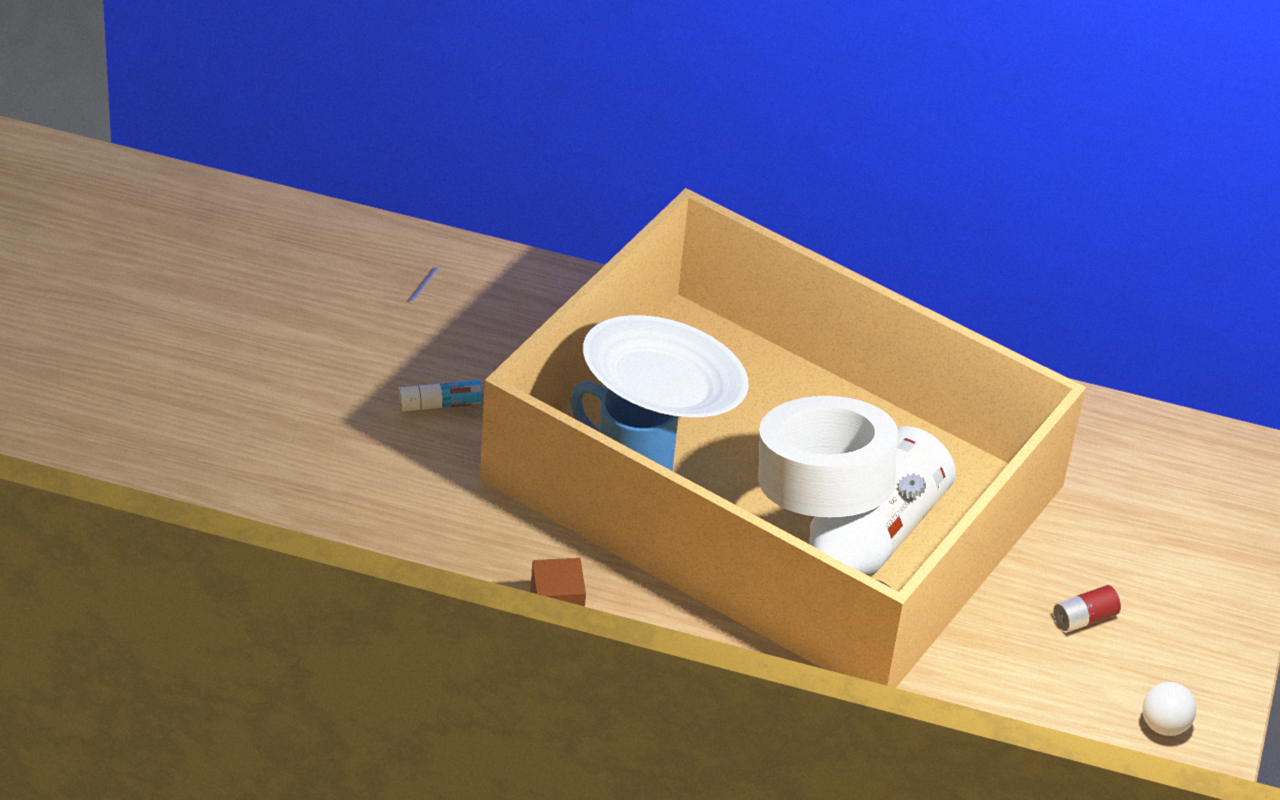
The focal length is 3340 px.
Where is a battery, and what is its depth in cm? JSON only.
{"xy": [440, 395], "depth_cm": 286.7}
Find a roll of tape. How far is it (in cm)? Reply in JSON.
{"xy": [827, 456], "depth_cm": 269.1}
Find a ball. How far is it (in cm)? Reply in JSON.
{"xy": [1169, 708], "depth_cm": 265.1}
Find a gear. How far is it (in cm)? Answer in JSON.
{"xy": [912, 485], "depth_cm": 274.8}
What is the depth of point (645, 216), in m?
3.43
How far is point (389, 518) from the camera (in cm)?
278.7
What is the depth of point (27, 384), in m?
2.87
